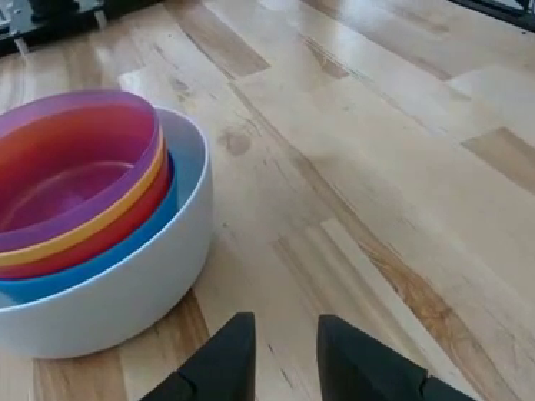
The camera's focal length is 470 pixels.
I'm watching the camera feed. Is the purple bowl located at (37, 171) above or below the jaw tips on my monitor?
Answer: The purple bowl located at (37, 171) appears above the jaw tips in the photo.
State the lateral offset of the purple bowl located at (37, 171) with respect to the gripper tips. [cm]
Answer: For the purple bowl located at (37, 171): 13.4 centimeters to the left.
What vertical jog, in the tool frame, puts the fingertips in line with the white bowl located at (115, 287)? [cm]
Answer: In the end effector's frame, the vertical correction needed to align with the white bowl located at (115, 287) is 2.0 centimeters down.
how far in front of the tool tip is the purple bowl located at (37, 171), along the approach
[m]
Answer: Around 0.176 meters forward.
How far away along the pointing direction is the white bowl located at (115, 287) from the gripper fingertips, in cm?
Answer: Looks like 8.0 centimeters.
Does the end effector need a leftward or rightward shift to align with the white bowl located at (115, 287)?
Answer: Pretty sure it's left.
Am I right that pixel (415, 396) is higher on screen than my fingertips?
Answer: No.
